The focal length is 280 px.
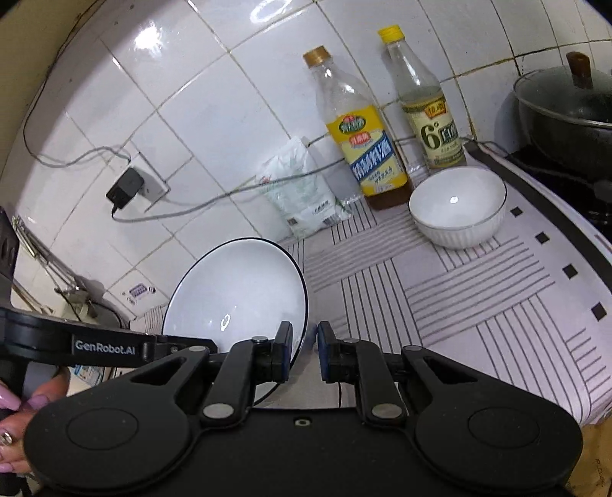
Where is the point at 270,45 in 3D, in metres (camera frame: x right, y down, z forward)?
(-0.046, -0.321, 0.329)

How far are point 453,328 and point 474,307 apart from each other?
0.032 meters

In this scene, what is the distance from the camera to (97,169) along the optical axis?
0.424m

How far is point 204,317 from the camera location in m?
0.214

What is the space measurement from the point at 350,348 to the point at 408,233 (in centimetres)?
31.0

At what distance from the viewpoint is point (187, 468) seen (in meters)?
0.038

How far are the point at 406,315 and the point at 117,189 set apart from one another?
45.9cm

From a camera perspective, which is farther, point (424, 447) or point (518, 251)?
point (518, 251)

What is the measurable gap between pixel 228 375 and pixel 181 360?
0.021 meters

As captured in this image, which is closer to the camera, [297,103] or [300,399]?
[300,399]

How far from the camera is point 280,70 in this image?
14.04 inches

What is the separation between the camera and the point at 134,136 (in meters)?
0.397

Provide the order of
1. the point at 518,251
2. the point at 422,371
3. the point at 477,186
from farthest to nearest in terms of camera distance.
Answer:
1. the point at 477,186
2. the point at 518,251
3. the point at 422,371

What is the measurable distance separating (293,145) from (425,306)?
304 mm

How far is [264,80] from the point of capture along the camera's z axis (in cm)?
36.5

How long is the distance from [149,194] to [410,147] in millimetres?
474

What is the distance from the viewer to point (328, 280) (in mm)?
394

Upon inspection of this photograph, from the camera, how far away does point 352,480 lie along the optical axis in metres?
0.037

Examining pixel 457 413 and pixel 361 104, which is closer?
pixel 457 413

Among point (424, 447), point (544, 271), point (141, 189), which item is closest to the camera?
point (424, 447)

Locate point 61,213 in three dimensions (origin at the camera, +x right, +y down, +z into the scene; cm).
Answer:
(-55.1, -11.2, 46.8)

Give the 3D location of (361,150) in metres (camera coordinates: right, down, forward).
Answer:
(0.084, -0.157, 0.372)

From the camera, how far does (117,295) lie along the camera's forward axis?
0.637 m
